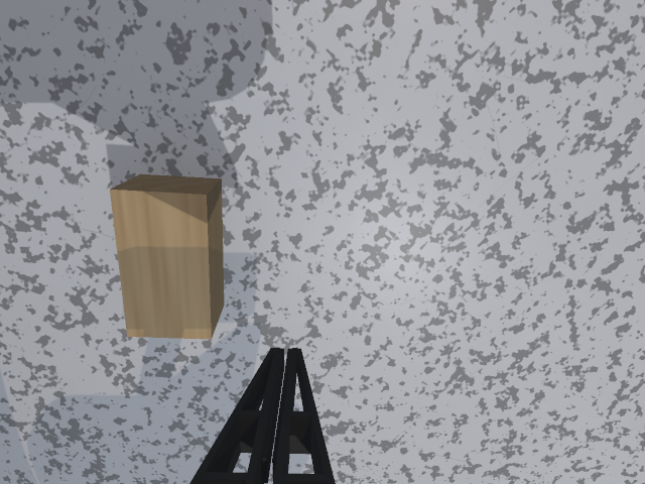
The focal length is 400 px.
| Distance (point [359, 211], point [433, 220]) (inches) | 1.5 |
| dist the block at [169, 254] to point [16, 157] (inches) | 3.5 |
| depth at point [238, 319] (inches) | 8.6 |
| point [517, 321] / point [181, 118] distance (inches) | 8.1 |
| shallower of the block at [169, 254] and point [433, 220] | block at [169, 254] |
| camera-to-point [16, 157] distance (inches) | 7.3 |
